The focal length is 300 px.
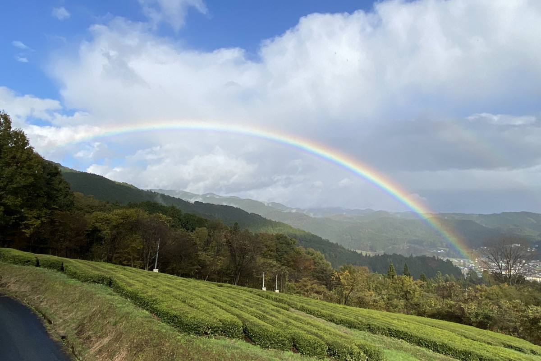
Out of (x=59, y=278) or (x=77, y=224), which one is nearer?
(x=59, y=278)

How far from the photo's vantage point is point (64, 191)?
46.5 m

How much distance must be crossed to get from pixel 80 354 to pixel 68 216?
36.5 m

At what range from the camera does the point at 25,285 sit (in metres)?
19.6

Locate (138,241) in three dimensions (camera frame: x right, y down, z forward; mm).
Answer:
(-20886, 9642, 46969)

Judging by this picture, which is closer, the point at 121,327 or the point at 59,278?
the point at 121,327

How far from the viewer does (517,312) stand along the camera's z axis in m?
30.7

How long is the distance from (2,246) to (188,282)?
2517cm

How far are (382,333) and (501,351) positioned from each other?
6472 mm

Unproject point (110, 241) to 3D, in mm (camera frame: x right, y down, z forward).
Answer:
(-24454, 9347, 45531)

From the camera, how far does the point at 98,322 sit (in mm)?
13047

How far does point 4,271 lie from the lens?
21.9 metres

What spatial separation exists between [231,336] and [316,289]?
4874 cm

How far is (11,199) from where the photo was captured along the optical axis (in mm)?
29469

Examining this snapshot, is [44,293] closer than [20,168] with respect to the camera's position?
Yes

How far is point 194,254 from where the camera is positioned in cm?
5662

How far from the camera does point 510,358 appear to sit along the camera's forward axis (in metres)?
15.3

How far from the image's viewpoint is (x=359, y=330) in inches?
751

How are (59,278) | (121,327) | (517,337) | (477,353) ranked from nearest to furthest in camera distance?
1. (121,327)
2. (477,353)
3. (59,278)
4. (517,337)

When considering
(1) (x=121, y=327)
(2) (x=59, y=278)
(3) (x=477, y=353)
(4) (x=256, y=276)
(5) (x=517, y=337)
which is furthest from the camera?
(4) (x=256, y=276)

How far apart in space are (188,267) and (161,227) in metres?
12.2

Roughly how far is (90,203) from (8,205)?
42.0 metres

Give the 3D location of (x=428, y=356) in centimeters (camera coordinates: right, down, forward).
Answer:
(807, 894, 1516)
